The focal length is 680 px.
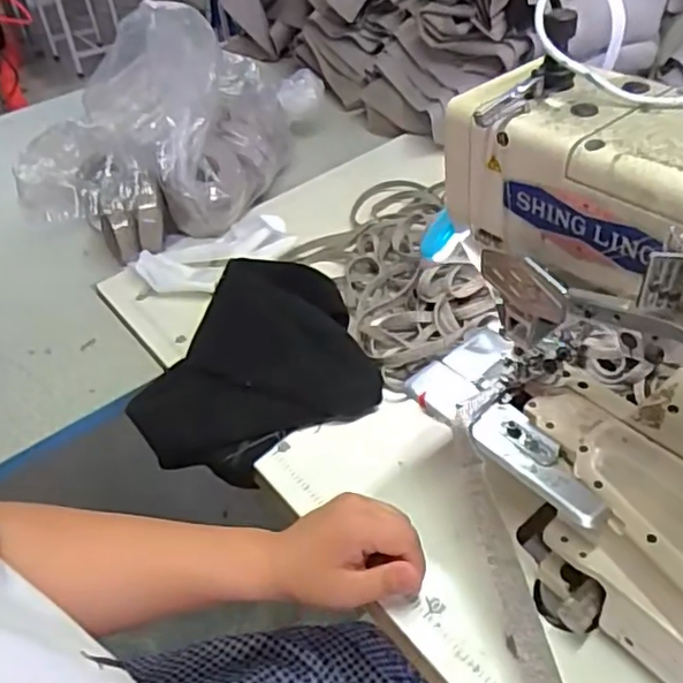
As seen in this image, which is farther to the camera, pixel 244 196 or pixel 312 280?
pixel 244 196

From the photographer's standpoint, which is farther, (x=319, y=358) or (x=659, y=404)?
(x=319, y=358)

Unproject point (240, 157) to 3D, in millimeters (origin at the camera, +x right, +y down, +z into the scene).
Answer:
(-127, -232, 854)

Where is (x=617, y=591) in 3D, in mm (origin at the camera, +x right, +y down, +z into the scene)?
(173, 156, 427)

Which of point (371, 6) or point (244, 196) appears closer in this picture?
point (244, 196)

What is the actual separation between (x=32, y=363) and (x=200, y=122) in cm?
33.0

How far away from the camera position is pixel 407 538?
499 mm

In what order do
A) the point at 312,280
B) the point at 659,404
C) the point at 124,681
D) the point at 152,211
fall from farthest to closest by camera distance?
the point at 152,211, the point at 312,280, the point at 659,404, the point at 124,681

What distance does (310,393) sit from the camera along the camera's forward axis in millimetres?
643

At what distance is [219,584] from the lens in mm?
494

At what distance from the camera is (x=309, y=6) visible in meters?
1.123

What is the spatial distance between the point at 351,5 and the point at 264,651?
921 mm

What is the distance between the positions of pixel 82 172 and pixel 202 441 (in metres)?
0.386

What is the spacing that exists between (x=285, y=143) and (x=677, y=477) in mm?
680

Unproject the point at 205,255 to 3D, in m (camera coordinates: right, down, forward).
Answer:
(-0.164, -0.105, 0.828)

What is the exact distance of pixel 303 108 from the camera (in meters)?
0.986

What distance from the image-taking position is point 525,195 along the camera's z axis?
0.353 metres

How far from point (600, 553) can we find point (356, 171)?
65.6 centimetres

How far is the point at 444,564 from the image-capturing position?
21.32 inches

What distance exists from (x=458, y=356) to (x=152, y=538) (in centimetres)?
26.7

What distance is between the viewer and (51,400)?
70.0 cm

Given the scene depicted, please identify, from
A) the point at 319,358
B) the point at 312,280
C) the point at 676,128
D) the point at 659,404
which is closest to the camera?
the point at 676,128

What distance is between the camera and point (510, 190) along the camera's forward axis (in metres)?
0.361
